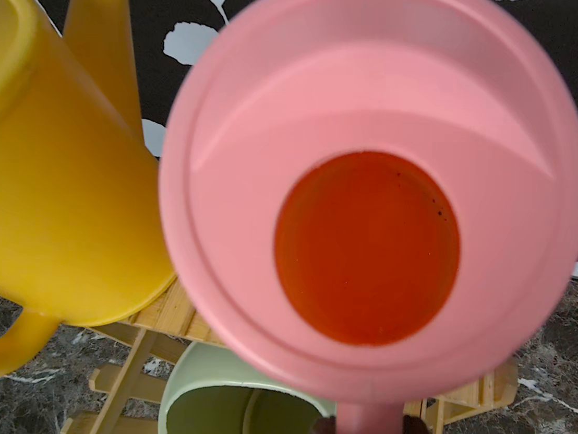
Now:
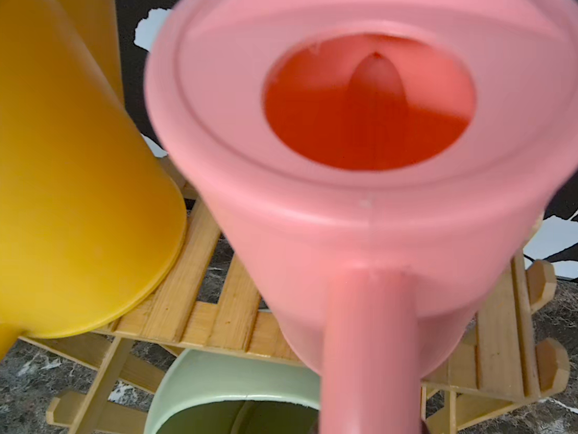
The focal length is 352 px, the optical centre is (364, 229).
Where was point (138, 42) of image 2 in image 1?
[167, 51]
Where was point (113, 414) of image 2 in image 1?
[145, 385]
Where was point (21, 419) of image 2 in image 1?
[75, 380]
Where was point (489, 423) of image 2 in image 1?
[489, 417]
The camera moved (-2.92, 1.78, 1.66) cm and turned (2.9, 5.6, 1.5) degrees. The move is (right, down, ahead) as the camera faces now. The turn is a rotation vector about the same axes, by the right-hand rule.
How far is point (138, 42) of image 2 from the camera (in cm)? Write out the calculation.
Same point in image 1: (167, 51)
Lens distortion: small, but non-square pixels can throw off triangulation
Depth ≈ 33.1 cm
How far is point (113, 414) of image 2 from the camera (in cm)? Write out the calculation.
Same point in image 1: (145, 385)
Lens distortion: small, but non-square pixels can throw off triangulation
Depth ≈ 29.9 cm
